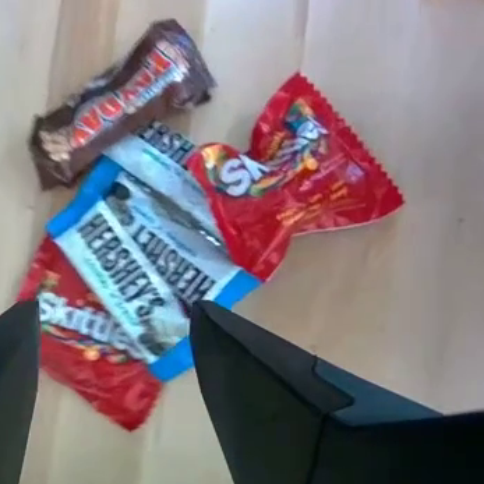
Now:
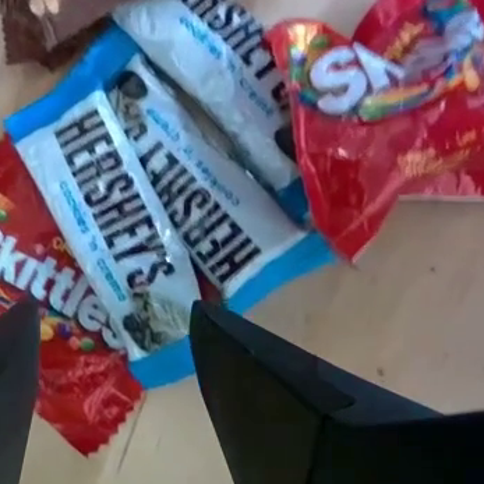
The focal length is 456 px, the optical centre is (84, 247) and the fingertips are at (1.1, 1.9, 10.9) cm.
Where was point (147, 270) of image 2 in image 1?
[147, 305]
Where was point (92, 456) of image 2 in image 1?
[136, 433]
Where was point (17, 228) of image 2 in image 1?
[64, 291]
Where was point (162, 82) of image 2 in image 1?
[139, 185]
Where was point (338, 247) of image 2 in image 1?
[255, 275]
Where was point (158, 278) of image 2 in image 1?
[155, 308]
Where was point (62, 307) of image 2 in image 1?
[100, 337]
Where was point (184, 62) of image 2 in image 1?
[149, 173]
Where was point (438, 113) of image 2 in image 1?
[295, 187]
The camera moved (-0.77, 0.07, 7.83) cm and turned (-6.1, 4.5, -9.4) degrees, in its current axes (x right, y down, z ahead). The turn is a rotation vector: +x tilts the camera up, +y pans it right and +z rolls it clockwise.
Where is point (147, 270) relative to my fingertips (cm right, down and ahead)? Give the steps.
Same point in image 1: (147, 305)
Lens distortion: small
Without the rotation = (147, 305) rotated by (6.1, -4.5, 9.4) degrees = (104, 263)
Parallax in x = 104 − 147 = -43 px
Pixels from centre = 104 − 84 = 20 px
Depth = (focal length × move right − pixels from centre × move ahead) ÷ parallax = (456 × (-0.77) − 20 × 7.83) ÷ (-43) = (-351.12 − 156.6) ÷ (-43) = -507.72 ÷ (-43) = 11.8 cm
Right of the camera = (x − centre x) × depth ÷ focal length = (147 − 84) × 11.8 ÷ 456 = 1.6 cm
Down from the camera = (y − centre y) × depth ÷ focal length = (270 − 247) × 11.8 ÷ 456 = 0.6 cm
From the fingertips = (right, down, depth) − fingertips = (1.6, 0.6, 11.8) − (1.1, 1.9, 10.9) = (0.5, -1.3, 0.9) cm
If I closed now, would that point be between the fingertips? maybe
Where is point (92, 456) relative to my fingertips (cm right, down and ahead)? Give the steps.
Same point in image 1: (136, 433)
Lens distortion: small
Without the rotation = (136, 433) rotated by (6.1, -4.5, 9.4) degrees = (73, 381)
Parallax in y = 381 − 456 = -75 px
Pixels from centre = 381 − 247 = 134 px
Depth = (focal length × move down − pixels from centre × move ahead) ÷ parallax = (456 × 0.07 − 134 × 7.83) ÷ (-75) = (31.92 − 1049.22) ÷ (-75) = -1017.3 ÷ (-75) = 13.6 cm
Right of the camera = (x − centre x) × depth ÷ focal length = (92 − 84) × 13.6 ÷ 456 = 0.2 cm
Down from the camera = (y − centre y) × depth ÷ focal length = (456 − 247) × 13.6 ÷ 456 = 6.2 cm
From the fingertips = (right, down, depth) − fingertips = (0.2, 6.2, 13.6) − (1.1, 1.9, 10.9) = (-0.9, 4.3, 2.7) cm
If I closed now, would that point be between the fingertips? no
